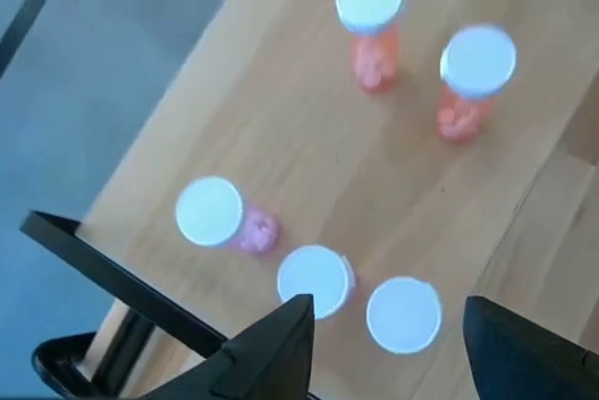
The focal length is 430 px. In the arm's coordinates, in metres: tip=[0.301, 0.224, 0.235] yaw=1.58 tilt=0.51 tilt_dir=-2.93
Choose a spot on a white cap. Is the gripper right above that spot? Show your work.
White cap: pixel (403, 303)
Where the gripper would land: (401, 313)
Offset right in the picture ~ 0.001 m
Offset up in the picture ~ 0.003 m
Picture right, in the arm's axes = (cos(yaw), sin(yaw)) = (cos(1.58), sin(1.58)) = (-0.009, 1.000)
Picture up, in the arm's axes = (-sin(yaw), cos(yaw)) = (-1.000, -0.009)
Move = offset right * picture right + offset up * picture up = 0.001 * (-0.009, 1.000) + 0.003 * (-1.000, -0.009) = (-0.003, 0.001) m
New position = tip + move = (0.301, 0.224) + (-0.003, 0.001) = (0.298, 0.225) m
Distance to move = sqrt((-0.003)**2 + 0.001**2) = 0.003 m
Lined up (within 0.02 m)? 0.003 < 0.02, so yes
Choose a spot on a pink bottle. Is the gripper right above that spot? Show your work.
Pink bottle: pixel (221, 220)
Where the gripper would land: (401, 313)
Offset right in the picture ~ -0.066 m
Offset up in the picture ~ 0.035 m
Picture right, in the arm's axes = (cos(yaw), sin(yaw)) = (cos(1.58), sin(1.58)) = (-0.009, 1.000)
Picture up, in the arm's axes = (-sin(yaw), cos(yaw)) = (-1.000, -0.009)
Move = offset right * picture right + offset up * picture up = -0.066 * (-0.009, 1.000) + 0.035 * (-1.000, -0.009) = (-0.034, -0.066) m
New position = tip + move = (0.301, 0.224) + (-0.034, -0.066) = (0.267, 0.158) m
Distance to move = sqrt((-0.034)**2 + (-0.066)**2) = 0.074 m
Lined up (within 0.02 m)? 0.074 >= 0.02, so no
